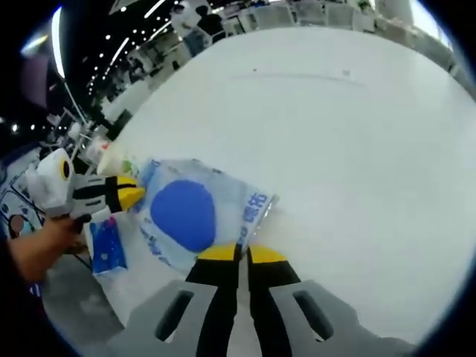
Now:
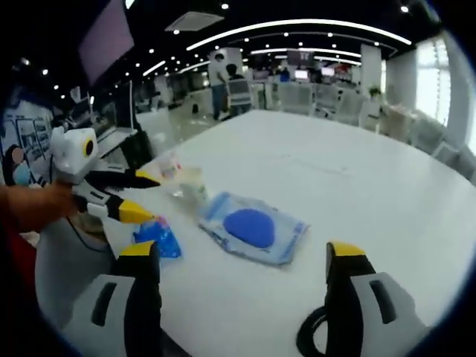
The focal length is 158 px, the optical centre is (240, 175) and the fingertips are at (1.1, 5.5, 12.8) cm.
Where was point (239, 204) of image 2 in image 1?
[172, 173]
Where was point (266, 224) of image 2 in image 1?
[202, 204]
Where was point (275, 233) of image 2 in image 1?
[216, 222]
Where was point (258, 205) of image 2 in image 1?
[193, 170]
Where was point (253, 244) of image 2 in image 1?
[184, 244]
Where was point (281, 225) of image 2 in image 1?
[225, 204]
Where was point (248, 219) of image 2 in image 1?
[176, 198]
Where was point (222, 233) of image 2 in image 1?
[150, 227]
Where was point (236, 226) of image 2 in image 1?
[162, 214]
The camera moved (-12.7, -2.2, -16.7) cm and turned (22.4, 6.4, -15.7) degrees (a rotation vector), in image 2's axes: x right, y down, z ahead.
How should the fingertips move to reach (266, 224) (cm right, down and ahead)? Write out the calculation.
Same point in image 1: (202, 204)
Lens distortion: small
With the camera's turn undone = (202, 204) rotated by (-22.4, -6.4, 15.7) degrees = (158, 261)
Shift in x = 158 − 266 = -108 px
Pixels from centre = 158 − 240 = -82 px
Depth = (focal length × move right − pixels from centre × move ahead) ÷ shift = (158 × (-12.7) − (-82) × (-16.7)) ÷ (-108) = (-2006.6 − 1369.4) ÷ (-108) = -3376 ÷ (-108) = 31.3 cm
Right of the camera ≈ 5.3 cm
Down from the camera ≈ 10.1 cm
Offset = (right, down, depth) − fingertips = (5.3, 10.1, 31.3) − (1.1, 5.5, 12.8) = (4.2, 4.6, 18.5) cm
Would closing now pinch that exact spot? no
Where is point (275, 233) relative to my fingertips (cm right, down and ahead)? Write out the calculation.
Same point in image 1: (216, 222)
Lens distortion: small
With the camera's turn undone = (216, 222) rotated by (-22.4, -6.4, 15.7) degrees = (165, 291)
Shift in x = 165 − 275 = -110 px
Pixels from centre = 165 − 240 = -75 px
Depth = (focal length × move right − pixels from centre × move ahead) ÷ shift = (158 × (-12.7) − (-75) × (-16.7)) ÷ (-110) = (-2006.6 − 1252.5) ÷ (-110) = -3259.1 ÷ (-110) = 29.6 cm
Right of the camera ≈ 6.9 cm
Down from the camera ≈ 11.7 cm
Offset = (right, down, depth) − fingertips = (6.9, 11.7, 29.6) − (1.1, 5.5, 12.8) = (5.8, 6.2, 16.8) cm
Would closing now pinch that exact spot? no
